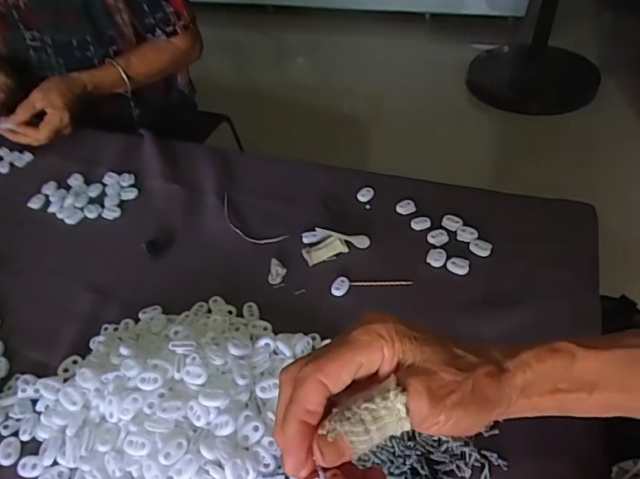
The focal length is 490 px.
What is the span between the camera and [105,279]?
1.712ft

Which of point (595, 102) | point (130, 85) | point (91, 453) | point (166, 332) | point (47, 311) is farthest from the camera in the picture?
point (595, 102)

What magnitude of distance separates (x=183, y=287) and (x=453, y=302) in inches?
10.79

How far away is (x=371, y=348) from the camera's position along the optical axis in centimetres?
23.0

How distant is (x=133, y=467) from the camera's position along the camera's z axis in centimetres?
36.6

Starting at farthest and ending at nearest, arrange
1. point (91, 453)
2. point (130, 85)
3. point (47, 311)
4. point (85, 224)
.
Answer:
point (130, 85) > point (85, 224) > point (47, 311) > point (91, 453)

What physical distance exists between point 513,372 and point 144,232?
44.1 cm

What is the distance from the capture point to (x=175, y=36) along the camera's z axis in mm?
742

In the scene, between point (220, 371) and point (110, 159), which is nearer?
point (220, 371)

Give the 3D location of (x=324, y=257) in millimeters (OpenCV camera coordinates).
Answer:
(4, 19, 525)

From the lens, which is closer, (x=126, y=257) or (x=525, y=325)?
(x=525, y=325)

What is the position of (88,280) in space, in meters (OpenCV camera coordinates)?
(-0.244, 0.043, 0.521)

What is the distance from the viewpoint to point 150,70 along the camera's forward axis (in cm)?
77.0

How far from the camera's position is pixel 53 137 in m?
0.687

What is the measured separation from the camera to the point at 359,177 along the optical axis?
1.990ft

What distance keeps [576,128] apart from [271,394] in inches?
59.91

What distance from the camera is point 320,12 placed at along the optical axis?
2060 mm

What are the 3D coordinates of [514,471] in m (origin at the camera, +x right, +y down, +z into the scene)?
(0.144, 0.172, 0.367)

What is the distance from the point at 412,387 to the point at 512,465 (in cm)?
21.1

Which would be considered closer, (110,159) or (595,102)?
(110,159)

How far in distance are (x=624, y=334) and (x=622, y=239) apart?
1.483 meters

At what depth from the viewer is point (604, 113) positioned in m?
1.554

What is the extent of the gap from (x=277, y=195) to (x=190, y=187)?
0.369 feet
